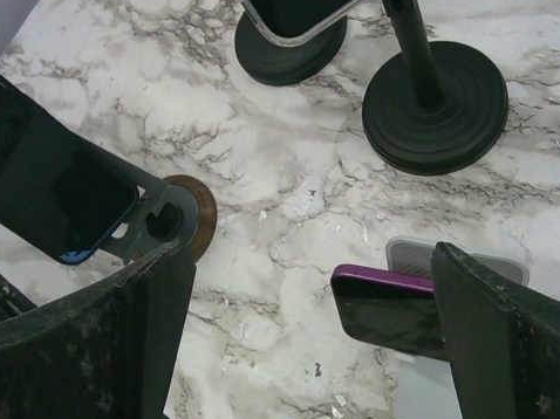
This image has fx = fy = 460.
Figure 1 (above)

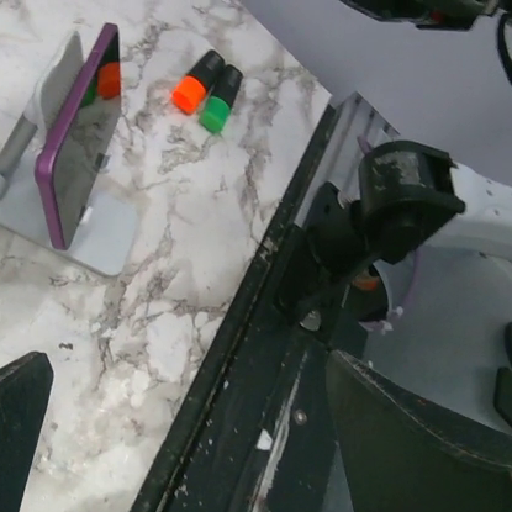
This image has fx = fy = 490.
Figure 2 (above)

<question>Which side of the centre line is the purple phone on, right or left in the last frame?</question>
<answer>Left</answer>
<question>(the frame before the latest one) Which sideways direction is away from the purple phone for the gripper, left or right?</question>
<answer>Left</answer>
